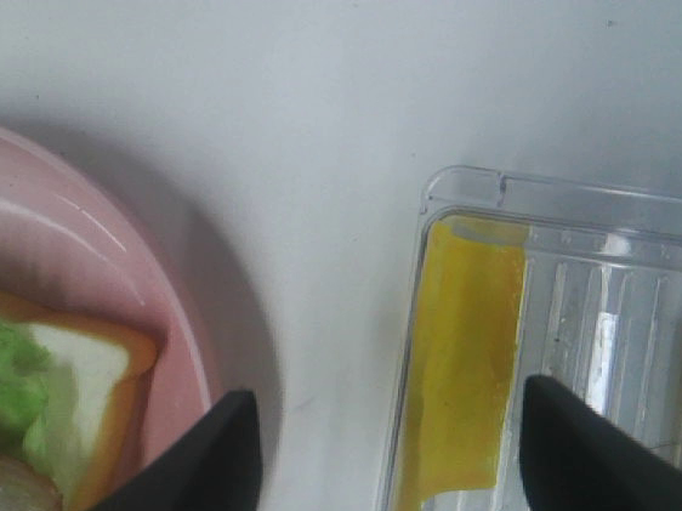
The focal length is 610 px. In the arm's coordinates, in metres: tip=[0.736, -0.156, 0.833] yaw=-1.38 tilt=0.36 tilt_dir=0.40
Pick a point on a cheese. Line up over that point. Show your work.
Cheese: pixel (458, 352)
Going straight down, the gripper lands at: (393, 358)
Gap right in the image ≈ 0.020 m
Gap up in the image ≈ 0.004 m
Image right, in the arm's axes = (cos(yaw), sin(yaw)) = (cos(-1.38), sin(-1.38)) = (0.190, -0.982)
Image up, in the arm's axes = (-sin(yaw), cos(yaw)) = (0.982, 0.190)
Move = gap right × image right + gap up × image up = 0.020 × (0.190, -0.982) + 0.004 × (0.982, 0.190) = (0.008, -0.019) m
New position = tip + move = (0.736, -0.156) + (0.008, -0.019) = (0.744, -0.175) m
Length of the move = √(0.008² + (-0.019)²) = 0.021 m
Lined up to begin with (within 0.02 m)? 0.021 ≥ 0.02, so no
